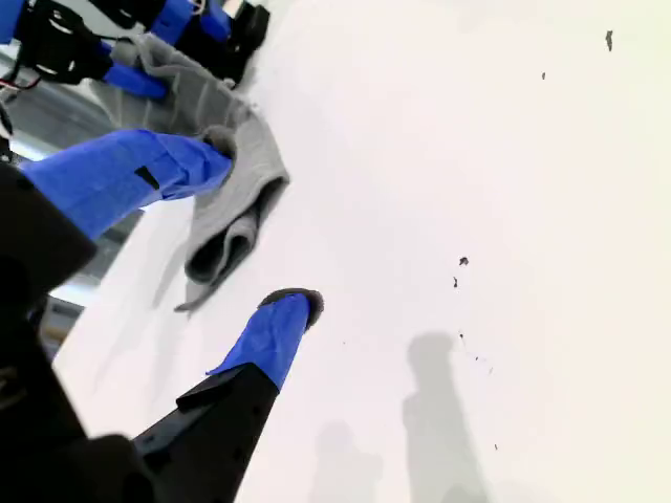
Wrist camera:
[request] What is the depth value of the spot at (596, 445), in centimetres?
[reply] It's 12.1 centimetres away.
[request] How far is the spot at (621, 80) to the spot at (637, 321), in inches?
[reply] Just about 3.5 inches.
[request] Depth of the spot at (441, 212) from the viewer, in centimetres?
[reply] I'd estimate 20.8 centimetres.
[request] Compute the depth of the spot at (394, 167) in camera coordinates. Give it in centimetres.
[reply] Its depth is about 25.6 centimetres.
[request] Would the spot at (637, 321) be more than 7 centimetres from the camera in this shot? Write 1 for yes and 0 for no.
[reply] 1
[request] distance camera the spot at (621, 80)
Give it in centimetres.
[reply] Somewhere near 16.5 centimetres.
